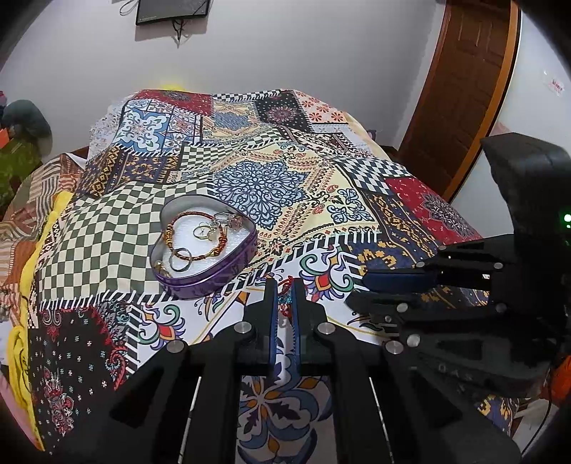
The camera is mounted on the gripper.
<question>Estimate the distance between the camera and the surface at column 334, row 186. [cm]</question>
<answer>24.8cm</answer>
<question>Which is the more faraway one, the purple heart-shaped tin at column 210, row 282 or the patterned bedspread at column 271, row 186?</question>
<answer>the patterned bedspread</answer>
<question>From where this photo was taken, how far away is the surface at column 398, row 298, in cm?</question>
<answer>12.2cm</answer>
